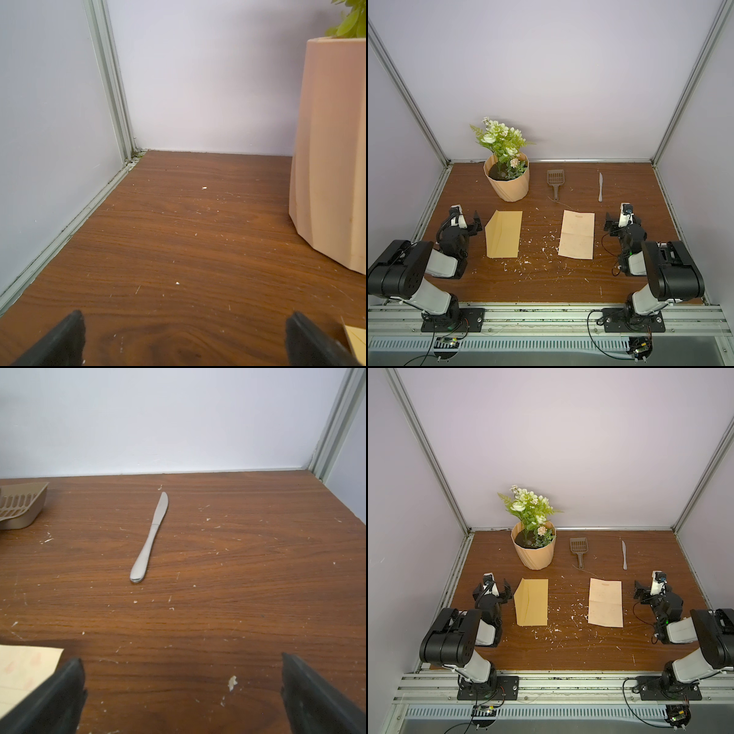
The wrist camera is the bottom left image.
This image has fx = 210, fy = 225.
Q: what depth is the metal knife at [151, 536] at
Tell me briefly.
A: Depth: 31.3 cm.
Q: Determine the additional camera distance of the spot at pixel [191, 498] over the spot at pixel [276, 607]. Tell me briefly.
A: About 18.8 cm further away.
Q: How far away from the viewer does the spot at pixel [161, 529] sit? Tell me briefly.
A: Approximately 33.6 cm.
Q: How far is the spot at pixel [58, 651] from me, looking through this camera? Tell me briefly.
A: It's 19.1 cm away.
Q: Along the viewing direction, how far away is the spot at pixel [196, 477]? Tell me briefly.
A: Estimated at 50.5 cm.
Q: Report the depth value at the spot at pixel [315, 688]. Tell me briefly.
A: About 7.4 cm.
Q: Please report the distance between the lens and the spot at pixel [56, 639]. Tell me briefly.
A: Close to 19.8 cm.
